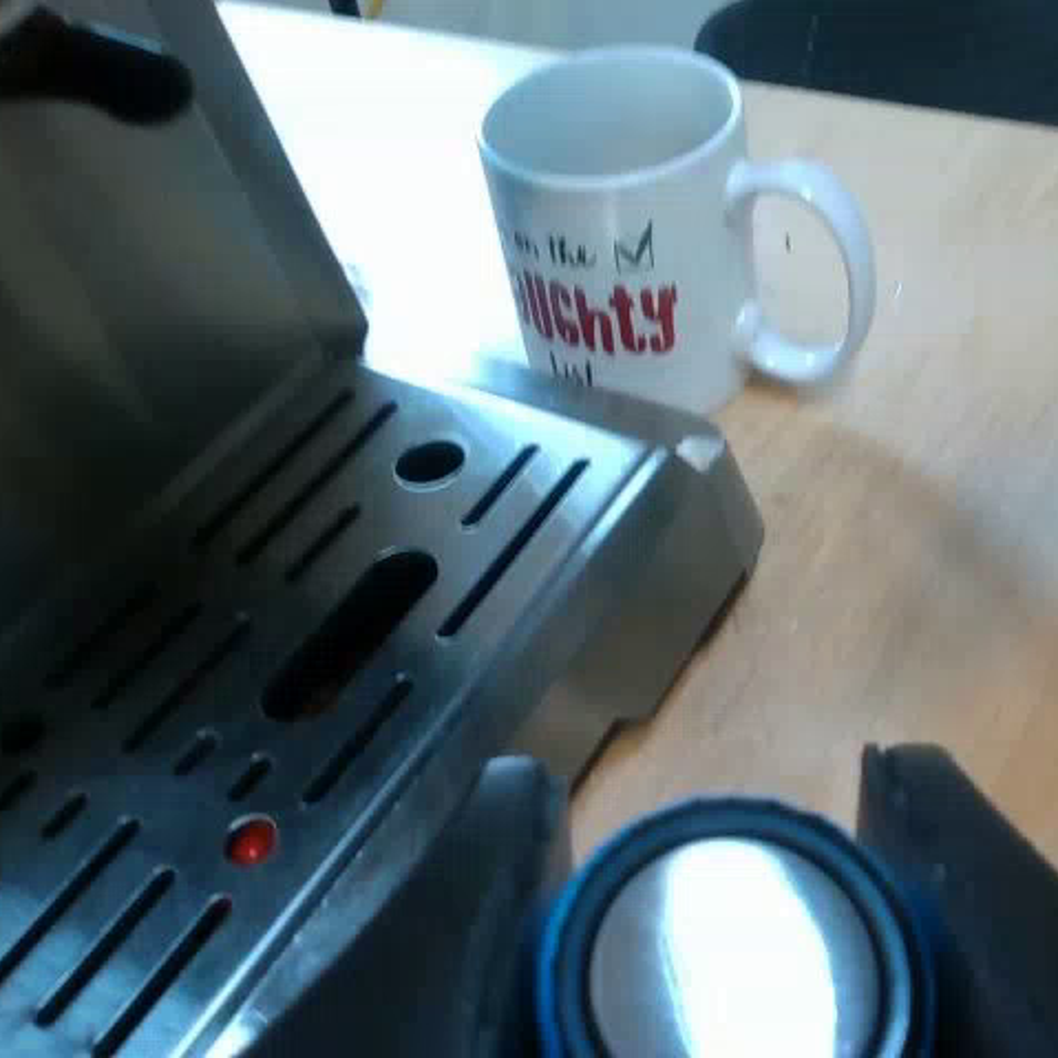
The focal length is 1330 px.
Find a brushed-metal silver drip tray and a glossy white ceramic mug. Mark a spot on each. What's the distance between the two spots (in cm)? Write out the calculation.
Brushed-metal silver drip tray: pixel (657, 520), depth ≈ 33.8 cm
Glossy white ceramic mug: pixel (612, 219), depth ≈ 38.2 cm
Offset in the image plane ≈ 8.8 cm
Depth offset = 38.2 − 33.8 = 4.4 cm
Straight-line distance = √(offset in the image plane² + depth offset²) = √(8.8² + 4.4²) = 9.8 cm
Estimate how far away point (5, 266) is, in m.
0.300
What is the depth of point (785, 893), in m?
0.087
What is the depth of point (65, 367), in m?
0.320
